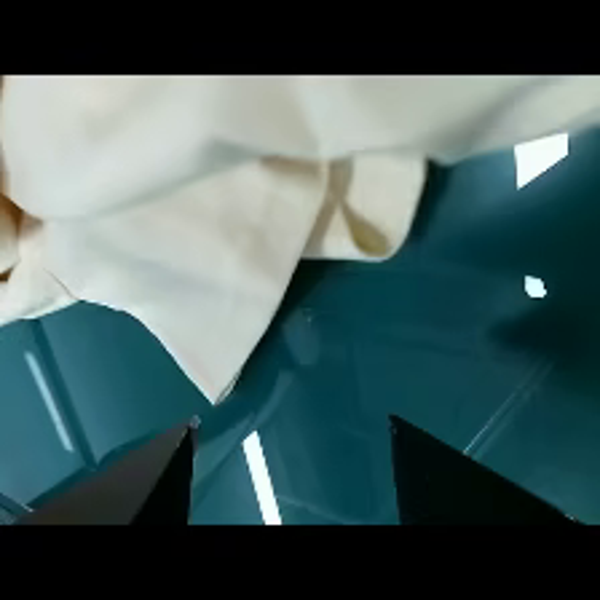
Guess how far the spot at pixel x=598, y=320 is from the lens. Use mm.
154
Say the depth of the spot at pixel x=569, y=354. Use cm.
16.2
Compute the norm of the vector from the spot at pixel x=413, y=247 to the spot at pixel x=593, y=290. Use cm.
4.8
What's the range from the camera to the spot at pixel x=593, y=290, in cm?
15.1
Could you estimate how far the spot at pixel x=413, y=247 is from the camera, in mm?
177
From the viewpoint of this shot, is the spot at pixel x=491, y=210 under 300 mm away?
Yep
